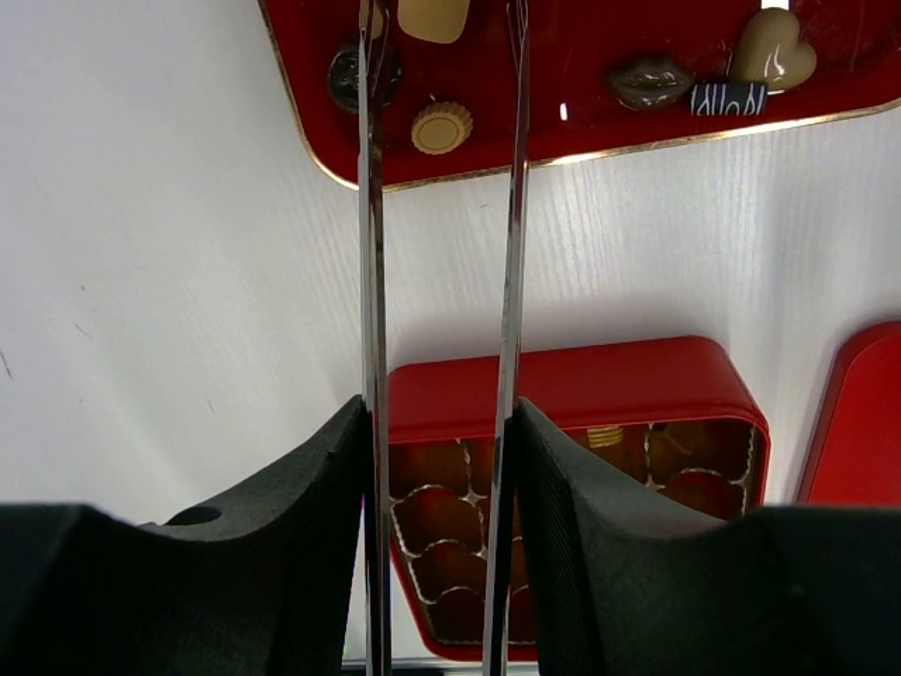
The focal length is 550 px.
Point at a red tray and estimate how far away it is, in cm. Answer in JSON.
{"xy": [580, 35], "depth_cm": 20.8}
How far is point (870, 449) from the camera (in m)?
0.292
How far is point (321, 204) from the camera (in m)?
0.256
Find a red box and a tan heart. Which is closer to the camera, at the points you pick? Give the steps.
Red box: at (606, 393), depth ≈ 24.4 cm
Tan heart: at (770, 57), depth ≈ 19.5 cm
Depths: 19.5 < 24.4
Closer to the camera: tan heart
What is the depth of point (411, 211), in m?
0.253
